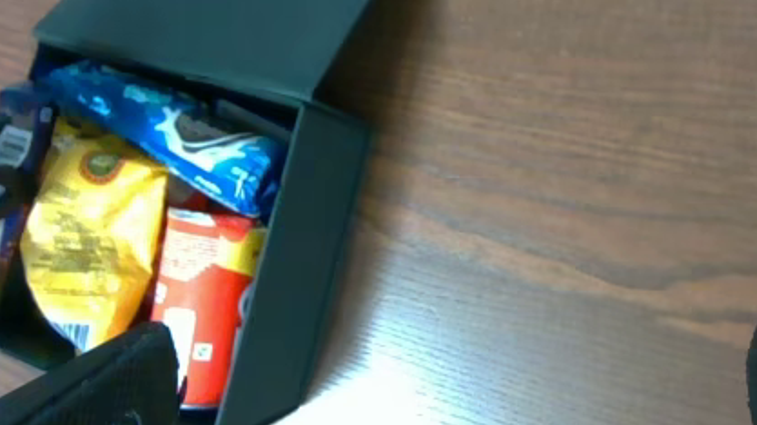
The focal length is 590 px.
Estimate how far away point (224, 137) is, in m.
0.31
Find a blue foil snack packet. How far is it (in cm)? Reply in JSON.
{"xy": [227, 160], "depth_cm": 30.0}
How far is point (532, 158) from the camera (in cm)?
33.8
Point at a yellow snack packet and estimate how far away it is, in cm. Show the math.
Position in the image: (98, 209)
Edges: (63, 333), (122, 140)
Size in the image = sqrt((122 - 63)^2 + (333 - 140)^2) = 202 px
Physical size ≈ 11.2 cm
Depth = focal length * physical size / size in the image = 590 * 11.2 / 202 = 32.7 cm
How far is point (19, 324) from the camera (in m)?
0.36
